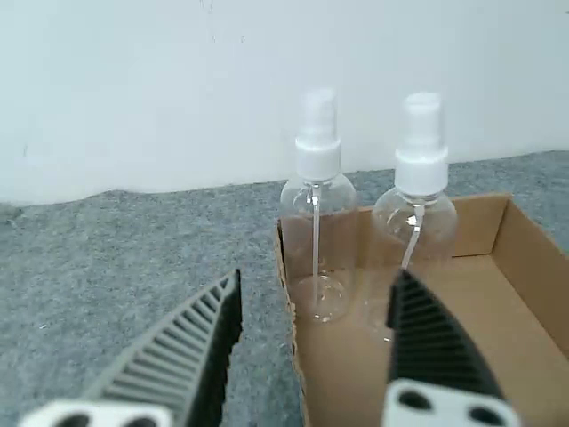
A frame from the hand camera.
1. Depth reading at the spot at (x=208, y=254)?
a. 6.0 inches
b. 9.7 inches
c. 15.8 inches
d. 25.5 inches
c. 15.8 inches
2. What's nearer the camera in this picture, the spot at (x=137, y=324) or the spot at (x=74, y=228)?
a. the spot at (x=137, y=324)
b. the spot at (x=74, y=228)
a. the spot at (x=137, y=324)
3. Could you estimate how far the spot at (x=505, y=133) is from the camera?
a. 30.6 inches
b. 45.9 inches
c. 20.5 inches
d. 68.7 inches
c. 20.5 inches
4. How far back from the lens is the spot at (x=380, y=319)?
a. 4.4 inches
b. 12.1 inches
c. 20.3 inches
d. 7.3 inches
b. 12.1 inches
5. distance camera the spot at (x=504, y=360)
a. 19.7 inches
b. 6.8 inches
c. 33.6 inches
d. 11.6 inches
d. 11.6 inches
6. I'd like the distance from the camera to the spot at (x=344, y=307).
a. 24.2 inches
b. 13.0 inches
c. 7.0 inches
b. 13.0 inches
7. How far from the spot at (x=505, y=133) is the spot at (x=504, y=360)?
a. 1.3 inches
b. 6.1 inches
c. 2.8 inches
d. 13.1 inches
d. 13.1 inches
